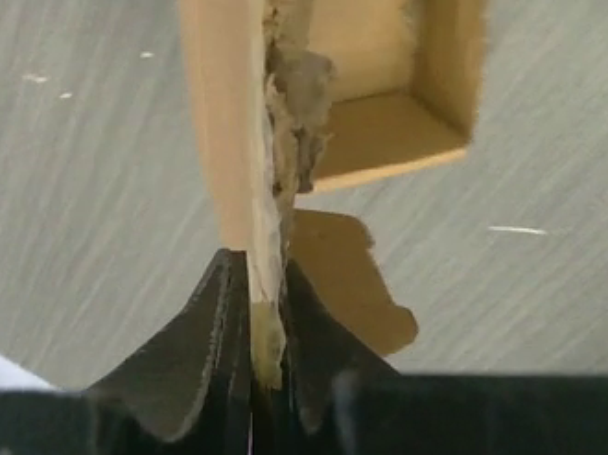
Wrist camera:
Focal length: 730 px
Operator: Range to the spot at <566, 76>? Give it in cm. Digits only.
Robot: 28.2
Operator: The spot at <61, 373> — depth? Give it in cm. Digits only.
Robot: 50.7
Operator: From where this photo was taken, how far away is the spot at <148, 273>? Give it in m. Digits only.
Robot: 0.418
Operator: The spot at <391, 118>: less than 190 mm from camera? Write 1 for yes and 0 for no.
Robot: 0
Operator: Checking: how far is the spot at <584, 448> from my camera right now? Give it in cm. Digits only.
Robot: 3.9
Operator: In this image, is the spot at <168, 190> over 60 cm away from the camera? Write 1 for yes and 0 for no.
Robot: 0
